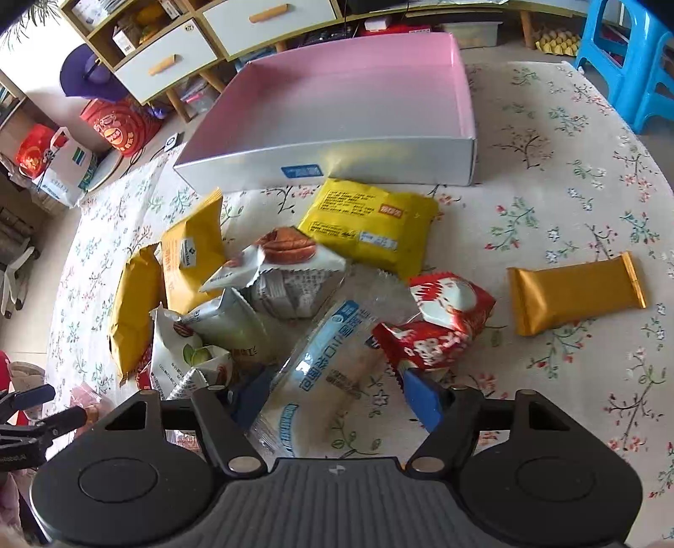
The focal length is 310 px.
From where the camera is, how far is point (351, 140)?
0.616 feet

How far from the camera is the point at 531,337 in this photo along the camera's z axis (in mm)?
159

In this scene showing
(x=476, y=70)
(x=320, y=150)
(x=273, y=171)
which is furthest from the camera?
(x=476, y=70)

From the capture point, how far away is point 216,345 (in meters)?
0.177

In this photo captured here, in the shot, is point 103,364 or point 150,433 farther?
point 103,364

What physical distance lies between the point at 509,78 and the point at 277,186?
0.277 metres

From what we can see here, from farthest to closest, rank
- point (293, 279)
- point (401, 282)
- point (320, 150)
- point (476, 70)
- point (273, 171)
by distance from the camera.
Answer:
point (476, 70), point (273, 171), point (320, 150), point (401, 282), point (293, 279)

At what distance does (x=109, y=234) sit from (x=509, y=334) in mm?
461

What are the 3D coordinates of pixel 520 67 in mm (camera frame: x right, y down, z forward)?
(211, -267, 241)

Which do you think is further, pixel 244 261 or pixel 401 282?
pixel 401 282

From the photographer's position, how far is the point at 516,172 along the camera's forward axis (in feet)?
0.654

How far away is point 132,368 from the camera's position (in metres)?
0.196

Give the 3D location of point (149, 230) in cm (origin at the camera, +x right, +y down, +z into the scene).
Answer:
(-21.5, -7.7, 30.4)

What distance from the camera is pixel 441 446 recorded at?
62 millimetres

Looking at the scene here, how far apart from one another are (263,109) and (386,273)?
26.6 centimetres

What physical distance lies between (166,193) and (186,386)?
28.0 centimetres

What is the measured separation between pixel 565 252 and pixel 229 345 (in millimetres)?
226

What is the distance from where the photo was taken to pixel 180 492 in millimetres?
43

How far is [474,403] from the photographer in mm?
80

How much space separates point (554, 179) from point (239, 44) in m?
1.003

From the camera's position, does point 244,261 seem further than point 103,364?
No

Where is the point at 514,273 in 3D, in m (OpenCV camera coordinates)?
(0.108, -0.015, 0.169)

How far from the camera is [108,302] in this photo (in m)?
0.288
